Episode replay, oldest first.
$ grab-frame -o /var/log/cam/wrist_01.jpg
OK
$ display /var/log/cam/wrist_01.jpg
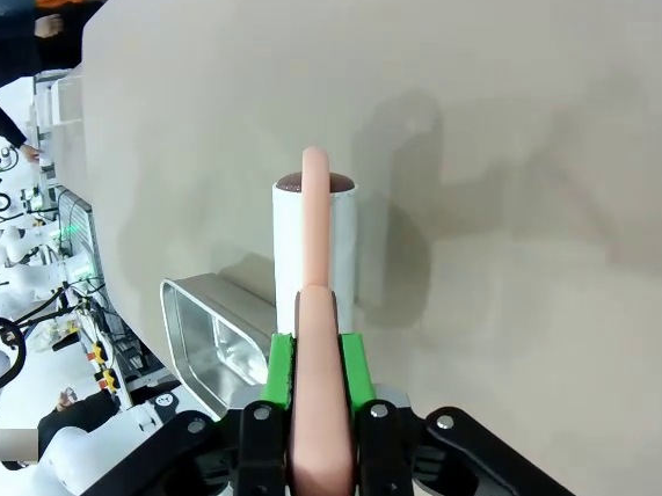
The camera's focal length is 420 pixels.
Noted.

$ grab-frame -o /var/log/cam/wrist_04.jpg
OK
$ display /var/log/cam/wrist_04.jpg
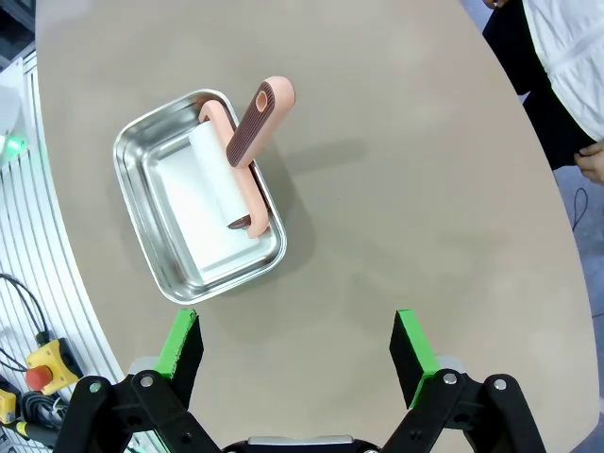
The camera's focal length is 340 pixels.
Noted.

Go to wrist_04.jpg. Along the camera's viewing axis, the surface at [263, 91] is 20.5 centimetres out.
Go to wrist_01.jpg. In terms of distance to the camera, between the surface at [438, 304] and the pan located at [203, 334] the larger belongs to the pan located at [203, 334].
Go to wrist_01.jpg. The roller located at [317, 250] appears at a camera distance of 18.3 centimetres.
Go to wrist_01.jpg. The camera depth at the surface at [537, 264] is 18.7 centimetres.
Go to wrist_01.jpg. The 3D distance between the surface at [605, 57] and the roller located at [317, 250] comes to 15.4 centimetres.
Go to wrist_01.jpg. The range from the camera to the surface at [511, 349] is 20.6 centimetres.
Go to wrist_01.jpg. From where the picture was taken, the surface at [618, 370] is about 16.3 centimetres away.
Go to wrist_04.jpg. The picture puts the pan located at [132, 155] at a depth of 32.3 centimetres.
